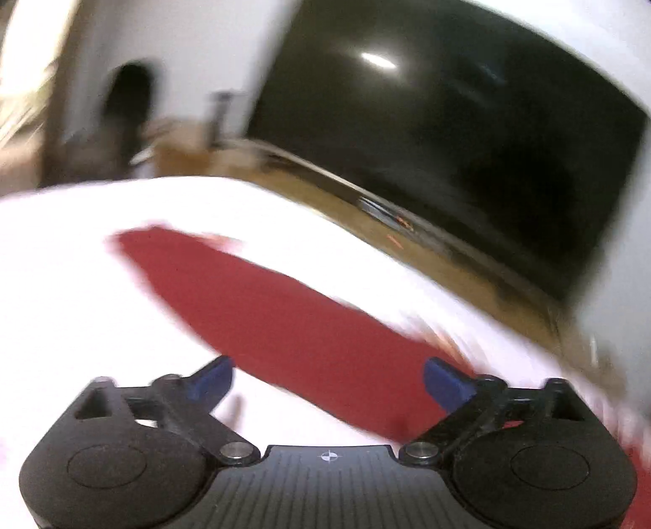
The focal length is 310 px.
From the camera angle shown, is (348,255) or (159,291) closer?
(159,291)

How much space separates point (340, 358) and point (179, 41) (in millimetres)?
1774

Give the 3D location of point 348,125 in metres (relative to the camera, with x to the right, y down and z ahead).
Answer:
(0.062, -0.391, 0.839)

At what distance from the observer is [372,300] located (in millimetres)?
297

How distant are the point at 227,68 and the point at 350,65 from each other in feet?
2.327

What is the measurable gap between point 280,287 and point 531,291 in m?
0.782

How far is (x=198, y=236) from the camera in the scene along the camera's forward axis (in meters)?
0.266

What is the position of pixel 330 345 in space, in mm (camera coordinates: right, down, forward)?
(4, 56, 219)

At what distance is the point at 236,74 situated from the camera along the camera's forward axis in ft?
3.819

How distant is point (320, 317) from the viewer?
242 millimetres

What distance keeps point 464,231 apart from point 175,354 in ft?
2.602

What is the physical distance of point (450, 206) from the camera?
31.20 inches

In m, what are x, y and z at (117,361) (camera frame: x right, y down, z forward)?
(-0.107, 0.047, 0.133)

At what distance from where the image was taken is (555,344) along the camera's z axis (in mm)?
663

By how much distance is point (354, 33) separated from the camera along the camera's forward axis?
73.7 centimetres

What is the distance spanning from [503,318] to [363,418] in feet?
2.090

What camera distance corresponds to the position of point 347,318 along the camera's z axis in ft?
0.837

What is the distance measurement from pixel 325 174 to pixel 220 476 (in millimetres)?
915

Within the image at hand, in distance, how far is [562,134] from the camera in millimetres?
599

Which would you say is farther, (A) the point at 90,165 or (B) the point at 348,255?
(A) the point at 90,165

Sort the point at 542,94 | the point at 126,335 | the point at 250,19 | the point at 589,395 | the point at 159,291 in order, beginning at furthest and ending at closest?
the point at 250,19 → the point at 542,94 → the point at 589,395 → the point at 159,291 → the point at 126,335

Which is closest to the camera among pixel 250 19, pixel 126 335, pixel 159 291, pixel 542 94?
pixel 126 335
